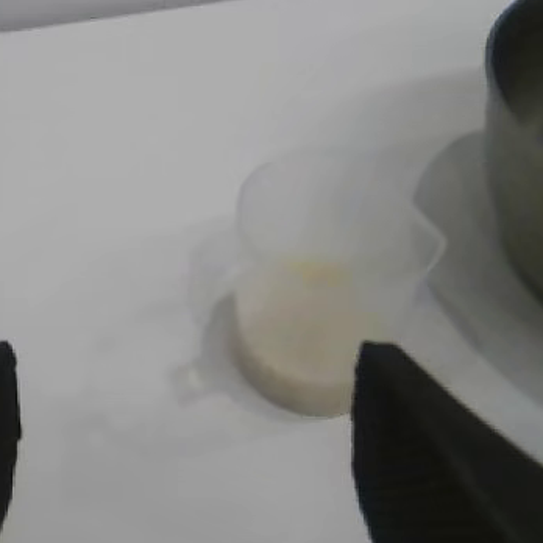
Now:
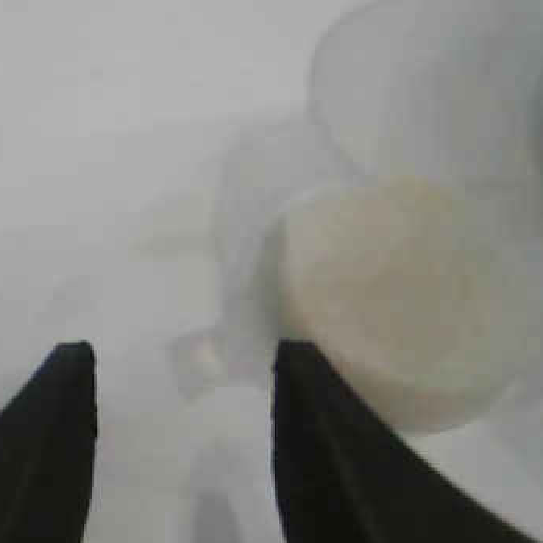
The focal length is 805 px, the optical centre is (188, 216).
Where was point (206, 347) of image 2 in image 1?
[185, 369]
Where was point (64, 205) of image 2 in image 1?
[87, 281]
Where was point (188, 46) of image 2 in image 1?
[168, 166]
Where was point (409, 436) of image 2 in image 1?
[316, 418]
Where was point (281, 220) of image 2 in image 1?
[234, 285]
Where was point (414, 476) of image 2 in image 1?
on the gripper
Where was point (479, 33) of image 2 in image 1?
[377, 147]
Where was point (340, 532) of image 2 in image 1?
on the gripper
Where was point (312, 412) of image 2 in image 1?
on the gripper
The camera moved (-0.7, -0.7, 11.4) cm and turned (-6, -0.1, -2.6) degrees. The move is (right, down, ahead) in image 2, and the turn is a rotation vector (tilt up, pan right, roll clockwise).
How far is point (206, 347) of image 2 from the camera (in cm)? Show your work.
Match in image 1: (185, 369)
Lens distortion: small
Corrected for the turn = (185, 369) rotated by (6, 0.1, 2.6) degrees = (181, 283)
Disparity in y = 283 - 347 = -64 px
Pixels from centre = 283 - 216 = 67 px
Depth = (focal length × move down - pixels from centre × move ahead) / disparity = (805 × (-0.7) - 67 × 11.4) / (-64) = (-563.5 - 763.8) / (-64) = -1327.3 / (-64) = 20.7 cm
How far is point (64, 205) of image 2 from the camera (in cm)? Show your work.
Match in image 1: (87, 281)
Lens distortion: small
Corrected for the turn = (87, 281) rotated by (6, 0.1, 2.6) degrees = (88, 192)
Disparity in x = 88 - 64 = 24 px
Pixels from centre = 88 - 188 = -100 px
Depth = (focal length × move right - pixels from centre × move ahead) / disparity = (805 × (-0.7) - (-100) × 11.4) / 24 = (-563.5 - (-1140)) / 24 = 576.5 / 24 = 24.0 cm
